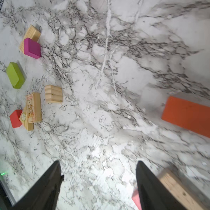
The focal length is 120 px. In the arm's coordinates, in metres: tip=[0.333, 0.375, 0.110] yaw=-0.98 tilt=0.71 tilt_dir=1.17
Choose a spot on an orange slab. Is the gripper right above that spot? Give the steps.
Orange slab: at (196, 118)
Where the gripper would land: (124, 142)
Error right in the picture ≈ 0.087 m
Error up in the picture ≈ 0.034 m
Picture right, in the arm's axes = (cos(yaw), sin(yaw)) = (cos(-0.98), sin(-0.98)) = (0.557, -0.830)
Picture up, in the arm's axes = (-sin(yaw), cos(yaw)) = (0.830, 0.557)
Move = error right · picture right + error up · picture up = 0.087 · (0.557, -0.830) + 0.034 · (0.830, 0.557) = (0.077, -0.053) m
Goal = tip + move = (0.333, 0.375) + (0.077, -0.053) = (0.410, 0.322) m
Distance to move = √(0.077² + (-0.053)²) = 0.093 m
Lined up (within 0.02 m)? 0.093 ≥ 0.02, so no
